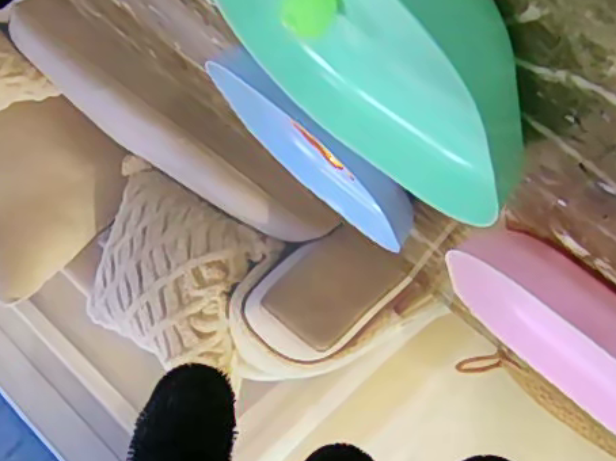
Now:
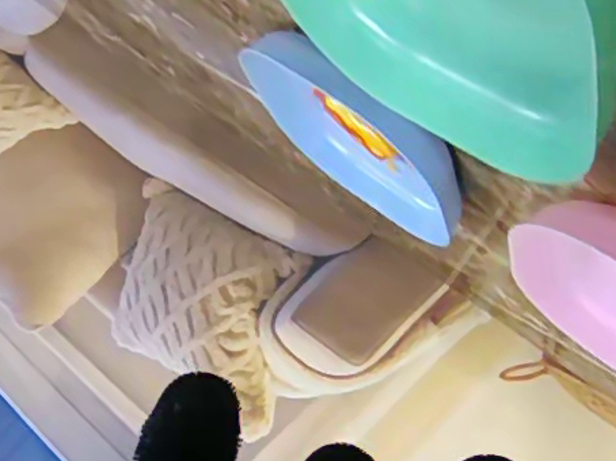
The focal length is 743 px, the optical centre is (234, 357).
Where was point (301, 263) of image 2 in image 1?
[273, 248]
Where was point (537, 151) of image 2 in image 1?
[458, 191]
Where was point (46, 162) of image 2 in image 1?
[27, 134]
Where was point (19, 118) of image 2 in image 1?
[2, 88]
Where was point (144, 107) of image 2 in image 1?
[125, 86]
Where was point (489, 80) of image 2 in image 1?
[419, 125]
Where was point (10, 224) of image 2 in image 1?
out of view
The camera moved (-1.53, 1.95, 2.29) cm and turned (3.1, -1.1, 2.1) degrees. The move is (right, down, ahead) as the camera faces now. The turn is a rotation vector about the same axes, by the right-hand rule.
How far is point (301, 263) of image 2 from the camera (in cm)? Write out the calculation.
Match in image 1: (273, 248)
Lens distortion: small
Without the rotation = (273, 248) rotated by (-3.1, 1.1, -2.1) degrees = (284, 287)
Shift in y = 287 − 263 = 24 px
Pixels from centre = 287 − 357 = -70 px
Depth = (focal length × move down − pixels from centre × move ahead) ÷ shift = (743 × 1.95 − (-70) × 2.29) ÷ 24 = (1448.85 − (-160.3)) ÷ 24 = 1609.15 ÷ 24 = 67.0 cm
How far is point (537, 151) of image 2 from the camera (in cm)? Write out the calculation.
Match in image 1: (458, 191)
Lens distortion: small
Without the rotation = (458, 191) rotated by (-3.1, 1.1, -2.1) degrees = (466, 224)
Shift in y = 224 − 151 = 73 px
Pixels from centre = 224 − 357 = -133 px
Depth = (focal length × move down − pixels from centre × move ahead) ÷ shift = (743 × 1.95 − (-133) × 2.29) ÷ 73 = (1448.85 − (-304.57)) ÷ 73 = 1753.42 ÷ 73 = 24.0 cm
